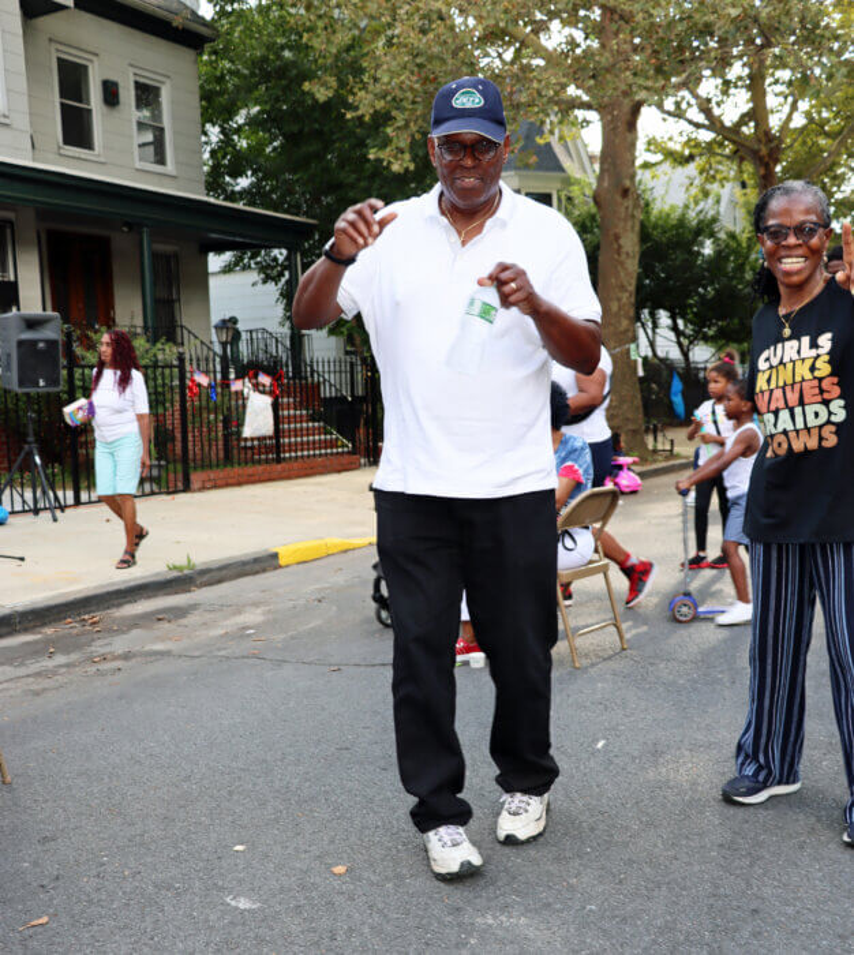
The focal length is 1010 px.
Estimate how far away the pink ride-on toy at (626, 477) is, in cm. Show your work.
Endpoints: (623, 455), (623, 494)
Actual size ≈ 30.6 cm
Size in pixels = 494 - 455 = 39 px
Distance from the camera = focal length × actual size / size in pixels = 1010 × 30.6 / 39 = 792.5 cm
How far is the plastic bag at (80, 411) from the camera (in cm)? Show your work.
Endpoints: (63, 418), (94, 407)
Actual size ≈ 28.9 cm
Size in pixels = √((94 - 63)² + (418 - 407)²) = 33 px
Distance from the camera = focal length × actual size / size in pixels = 1010 × 28.9 / 33 = 884.5 cm
